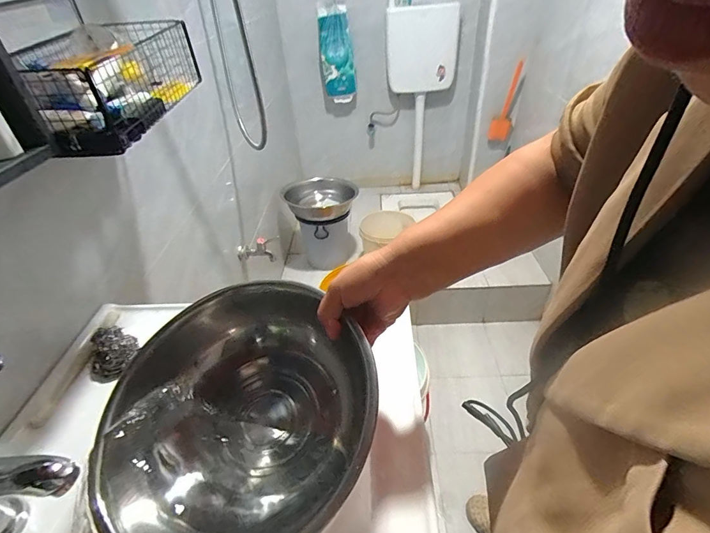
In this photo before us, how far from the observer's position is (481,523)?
42.18 inches

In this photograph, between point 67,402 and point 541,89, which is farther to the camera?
point 541,89

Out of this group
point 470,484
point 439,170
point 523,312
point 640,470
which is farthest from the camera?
point 439,170

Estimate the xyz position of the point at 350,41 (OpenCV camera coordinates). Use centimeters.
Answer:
(-2.0, -116.4, 197.3)

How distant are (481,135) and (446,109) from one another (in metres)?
0.290

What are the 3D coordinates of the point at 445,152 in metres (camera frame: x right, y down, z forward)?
(0.555, -0.692, 2.308)

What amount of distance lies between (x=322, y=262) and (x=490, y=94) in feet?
3.847

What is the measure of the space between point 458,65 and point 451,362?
60.46 inches

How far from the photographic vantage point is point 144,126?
0.470 meters

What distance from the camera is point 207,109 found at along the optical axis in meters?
1.102

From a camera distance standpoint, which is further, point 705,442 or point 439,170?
point 439,170

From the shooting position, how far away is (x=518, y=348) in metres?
1.518

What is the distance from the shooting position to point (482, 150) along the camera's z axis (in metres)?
2.025

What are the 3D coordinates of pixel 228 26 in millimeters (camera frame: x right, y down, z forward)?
(-362, -687, 1101)

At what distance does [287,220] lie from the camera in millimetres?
1967

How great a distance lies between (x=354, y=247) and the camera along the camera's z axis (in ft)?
6.424

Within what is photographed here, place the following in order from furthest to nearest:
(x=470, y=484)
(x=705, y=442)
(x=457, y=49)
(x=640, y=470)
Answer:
(x=457, y=49), (x=470, y=484), (x=640, y=470), (x=705, y=442)

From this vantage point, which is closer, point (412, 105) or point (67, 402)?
point (67, 402)

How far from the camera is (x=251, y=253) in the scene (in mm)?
1228

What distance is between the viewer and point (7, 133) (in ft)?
1.215

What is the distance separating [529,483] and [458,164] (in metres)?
2.276

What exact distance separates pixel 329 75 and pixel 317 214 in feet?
3.086

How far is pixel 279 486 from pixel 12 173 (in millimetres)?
380
